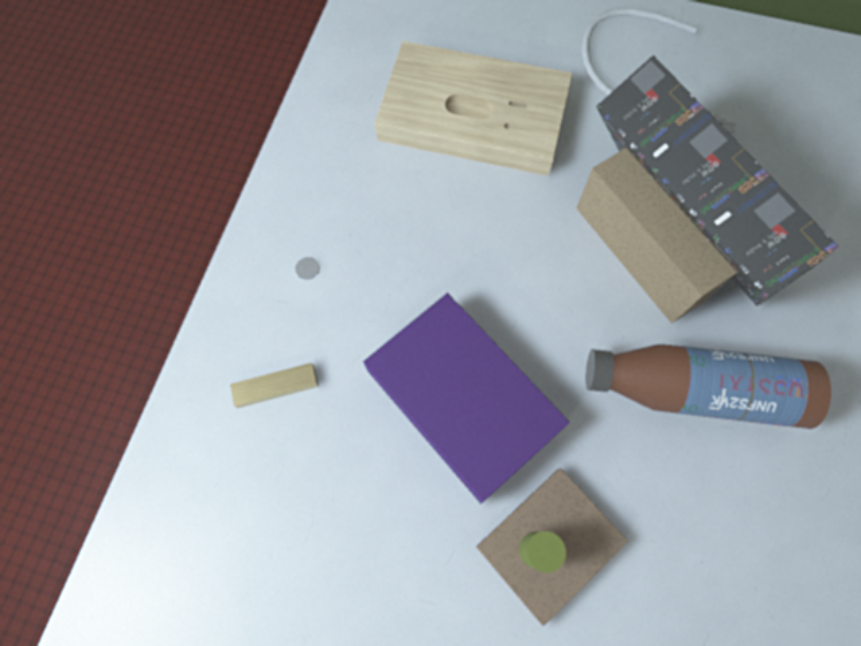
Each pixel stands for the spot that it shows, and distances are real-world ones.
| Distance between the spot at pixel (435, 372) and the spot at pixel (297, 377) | 10 centimetres |
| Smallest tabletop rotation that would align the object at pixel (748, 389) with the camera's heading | 79° |
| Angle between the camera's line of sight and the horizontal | 71° |
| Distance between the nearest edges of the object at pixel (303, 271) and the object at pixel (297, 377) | 7 centimetres |
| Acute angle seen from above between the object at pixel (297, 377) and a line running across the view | 15° |
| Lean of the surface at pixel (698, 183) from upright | 61° |
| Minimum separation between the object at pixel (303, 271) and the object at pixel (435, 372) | 9 centimetres |
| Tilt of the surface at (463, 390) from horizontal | 0° |
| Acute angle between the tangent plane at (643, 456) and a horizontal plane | 0° |
